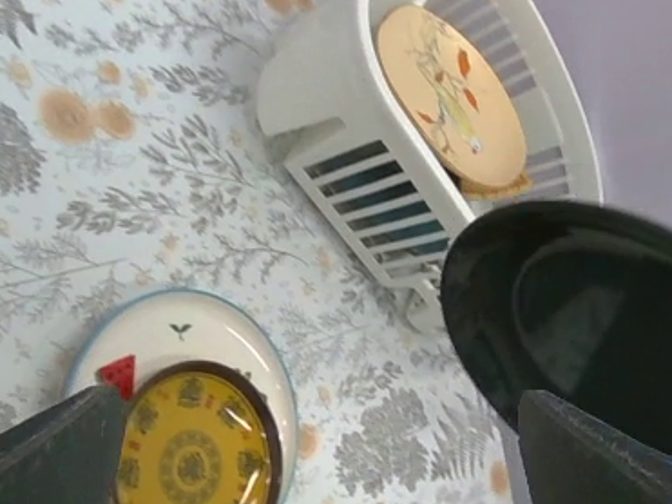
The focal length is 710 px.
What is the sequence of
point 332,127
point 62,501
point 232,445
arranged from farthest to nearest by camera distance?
1. point 332,127
2. point 232,445
3. point 62,501

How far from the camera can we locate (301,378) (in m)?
0.63

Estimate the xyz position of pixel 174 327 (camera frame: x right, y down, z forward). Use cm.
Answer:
(-12.0, 5.6, 52.3)

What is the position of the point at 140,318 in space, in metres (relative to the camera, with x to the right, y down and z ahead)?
(-0.139, 0.047, 0.499)

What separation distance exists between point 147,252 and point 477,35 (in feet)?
1.54

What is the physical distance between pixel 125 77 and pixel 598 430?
0.53 m

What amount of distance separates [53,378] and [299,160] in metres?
0.29

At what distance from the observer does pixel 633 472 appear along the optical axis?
3.73 inches

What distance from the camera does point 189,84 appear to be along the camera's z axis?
0.61m

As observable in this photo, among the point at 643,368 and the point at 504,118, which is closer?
the point at 643,368

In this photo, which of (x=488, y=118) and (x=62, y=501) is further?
(x=488, y=118)

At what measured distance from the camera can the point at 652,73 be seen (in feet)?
2.59

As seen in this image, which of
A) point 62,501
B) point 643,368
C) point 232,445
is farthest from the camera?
point 232,445

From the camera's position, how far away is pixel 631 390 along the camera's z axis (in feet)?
0.85

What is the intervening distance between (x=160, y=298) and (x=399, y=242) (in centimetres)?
24.5

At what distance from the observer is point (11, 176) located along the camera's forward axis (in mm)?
478

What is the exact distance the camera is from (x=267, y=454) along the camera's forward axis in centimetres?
54.6

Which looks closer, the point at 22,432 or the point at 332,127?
the point at 22,432

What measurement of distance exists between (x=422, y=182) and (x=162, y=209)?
0.690ft

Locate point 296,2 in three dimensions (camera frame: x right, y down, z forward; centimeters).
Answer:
(-4.1, -25.2, 74.5)

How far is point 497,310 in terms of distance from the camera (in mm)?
280

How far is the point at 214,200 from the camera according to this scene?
60.5 cm

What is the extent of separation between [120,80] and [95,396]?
47.6cm
